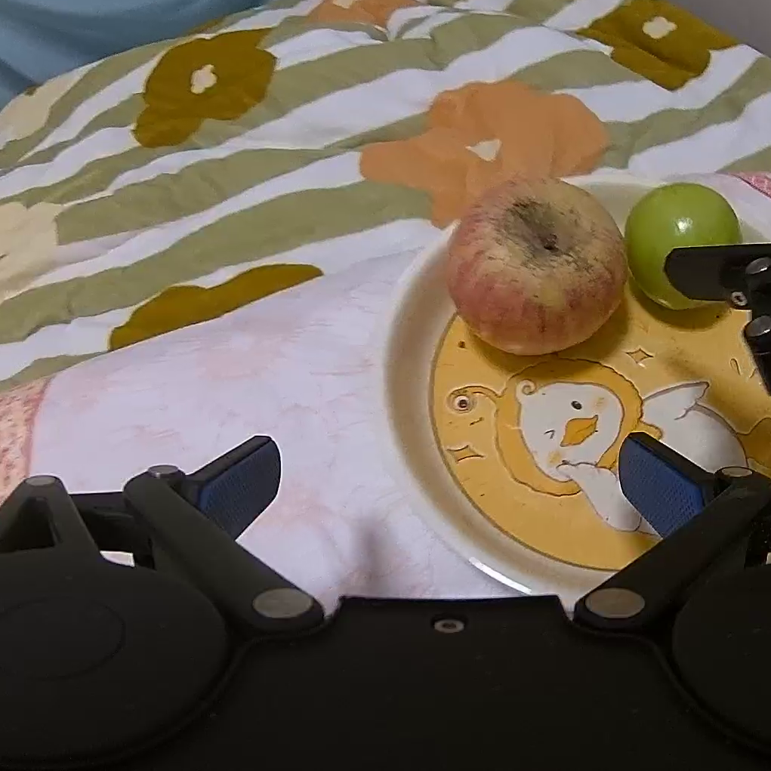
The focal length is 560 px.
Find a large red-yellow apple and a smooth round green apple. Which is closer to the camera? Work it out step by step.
Large red-yellow apple: pixel (536, 257), depth ≈ 20.0 cm
Smooth round green apple: pixel (683, 213), depth ≈ 22.0 cm
Comparison: 20.0 < 22.0
Closer to the camera: large red-yellow apple
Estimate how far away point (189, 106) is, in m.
0.738
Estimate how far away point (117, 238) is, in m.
0.621
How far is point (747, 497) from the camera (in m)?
0.087
